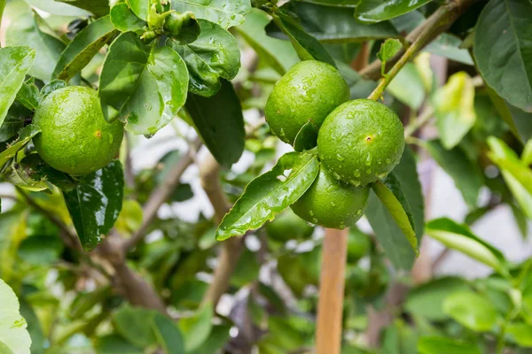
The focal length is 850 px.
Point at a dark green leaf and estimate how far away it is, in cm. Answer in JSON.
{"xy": [142, 84], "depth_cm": 45.8}
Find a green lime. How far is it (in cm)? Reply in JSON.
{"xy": [75, 132], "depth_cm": 47.0}
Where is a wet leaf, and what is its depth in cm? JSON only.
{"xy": [270, 194], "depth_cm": 48.4}
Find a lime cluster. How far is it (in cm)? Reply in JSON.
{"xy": [340, 140], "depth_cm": 47.6}
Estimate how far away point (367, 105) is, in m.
0.483
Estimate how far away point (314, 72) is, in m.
0.494
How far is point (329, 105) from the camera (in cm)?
50.1
